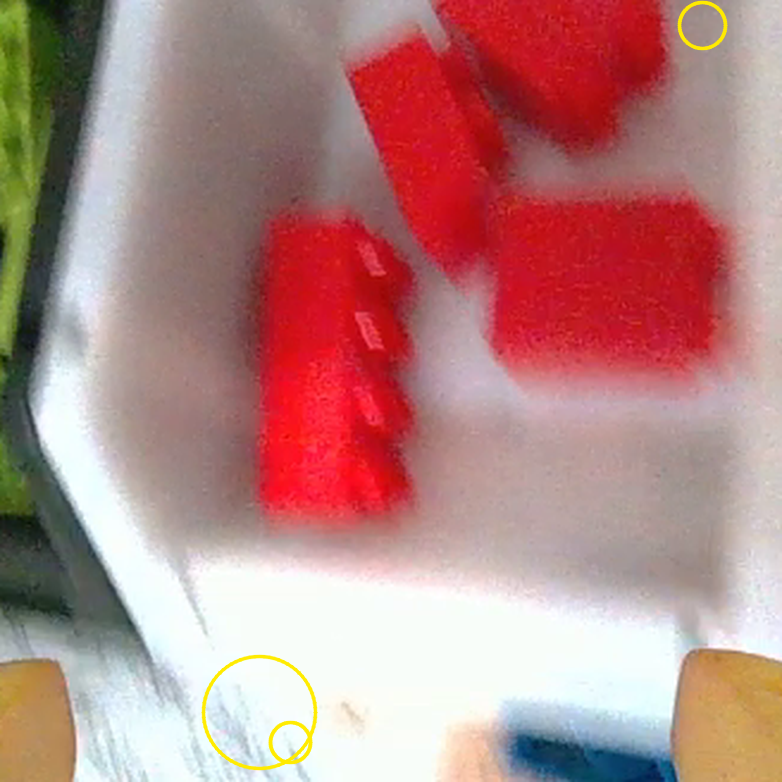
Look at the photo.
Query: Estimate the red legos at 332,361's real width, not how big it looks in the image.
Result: 0.031 meters
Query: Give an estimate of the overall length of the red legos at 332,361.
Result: 0.062 meters
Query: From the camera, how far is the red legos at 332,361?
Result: 0.189 meters
